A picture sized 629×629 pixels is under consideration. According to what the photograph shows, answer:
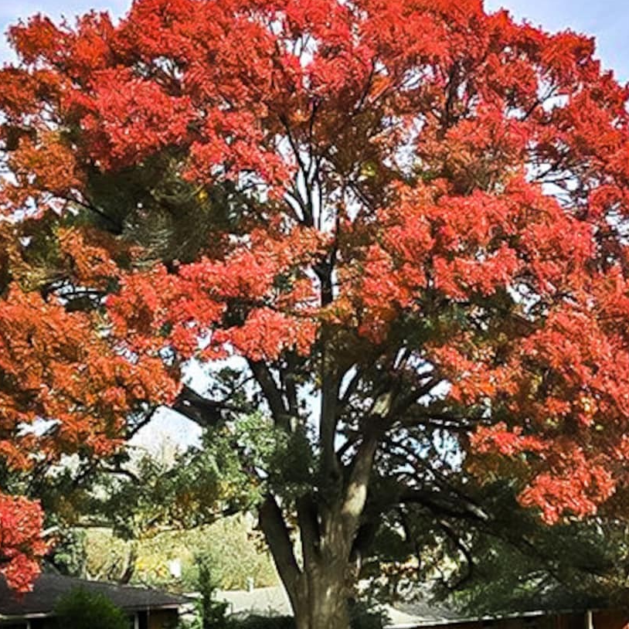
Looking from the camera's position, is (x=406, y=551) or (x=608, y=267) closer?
(x=608, y=267)

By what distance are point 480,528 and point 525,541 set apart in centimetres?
143

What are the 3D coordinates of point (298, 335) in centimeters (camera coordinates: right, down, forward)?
(-29, 39, 2318)

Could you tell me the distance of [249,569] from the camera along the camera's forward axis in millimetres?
70771

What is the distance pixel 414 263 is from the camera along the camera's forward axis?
21.8m

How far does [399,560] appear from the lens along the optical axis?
1278 inches

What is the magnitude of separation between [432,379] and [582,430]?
4.58 meters

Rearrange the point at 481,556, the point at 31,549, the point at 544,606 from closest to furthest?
the point at 31,549 < the point at 481,556 < the point at 544,606

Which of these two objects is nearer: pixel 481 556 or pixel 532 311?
pixel 532 311

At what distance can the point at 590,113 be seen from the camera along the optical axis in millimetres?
25236

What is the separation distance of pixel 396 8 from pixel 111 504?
36.5ft

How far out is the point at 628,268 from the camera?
81.6ft

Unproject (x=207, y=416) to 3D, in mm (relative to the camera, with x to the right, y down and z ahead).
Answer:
(-2289, 2190, 26876)

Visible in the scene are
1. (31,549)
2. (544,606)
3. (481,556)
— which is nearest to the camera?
(31,549)

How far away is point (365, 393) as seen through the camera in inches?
1102

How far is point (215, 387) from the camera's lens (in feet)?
91.1

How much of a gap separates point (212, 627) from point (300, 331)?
601 inches

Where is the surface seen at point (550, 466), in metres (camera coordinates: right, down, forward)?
(4.15, 2.67, 21.95)

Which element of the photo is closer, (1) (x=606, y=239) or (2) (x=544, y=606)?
(1) (x=606, y=239)

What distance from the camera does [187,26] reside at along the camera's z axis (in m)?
24.2

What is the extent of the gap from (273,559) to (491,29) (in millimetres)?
12774

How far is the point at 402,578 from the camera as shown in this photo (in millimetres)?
37105

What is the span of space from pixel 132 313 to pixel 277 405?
5.61 meters
